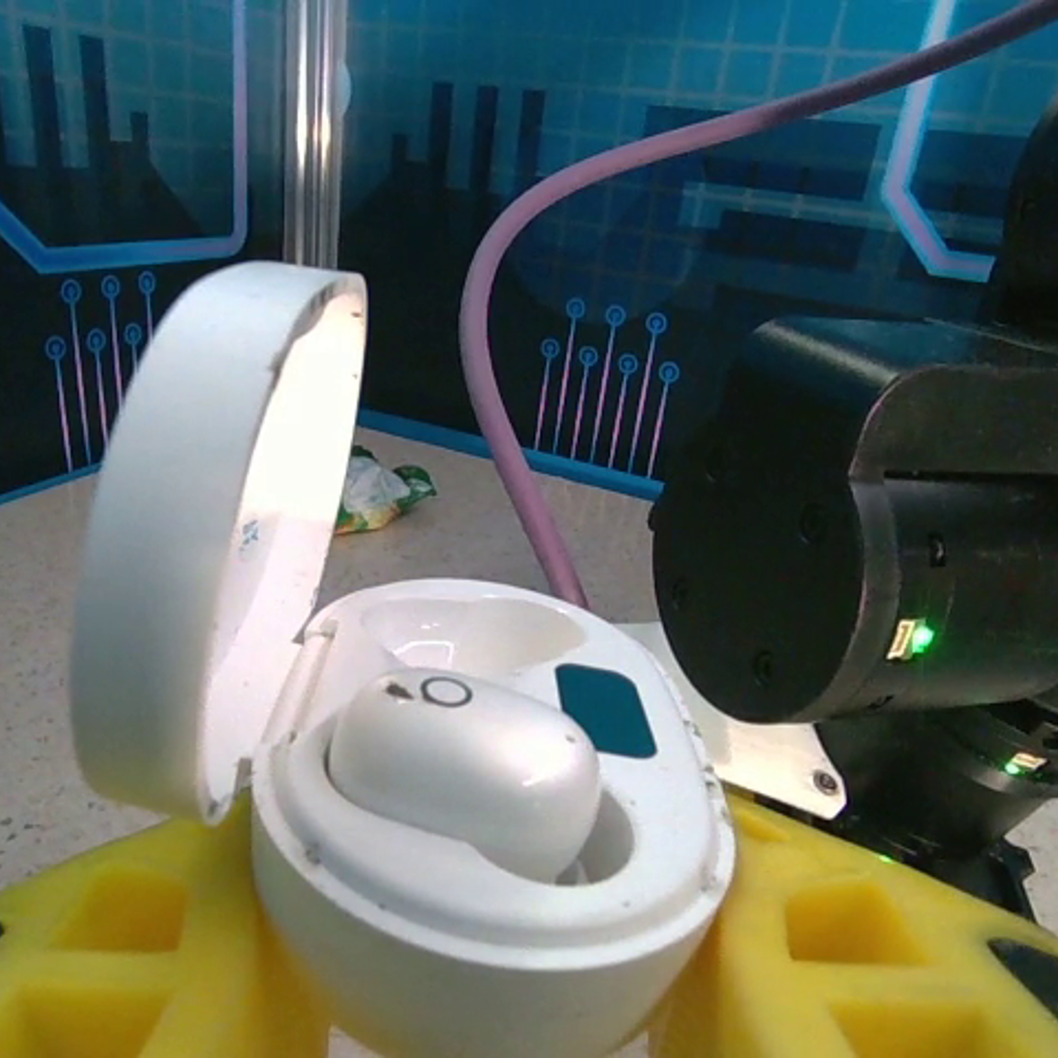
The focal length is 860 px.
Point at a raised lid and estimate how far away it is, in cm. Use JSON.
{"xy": [217, 554], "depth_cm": 5.2}
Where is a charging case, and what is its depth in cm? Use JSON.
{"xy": [437, 951], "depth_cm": 5.3}
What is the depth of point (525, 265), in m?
0.760
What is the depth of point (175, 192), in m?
0.692
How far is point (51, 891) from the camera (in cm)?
6.5
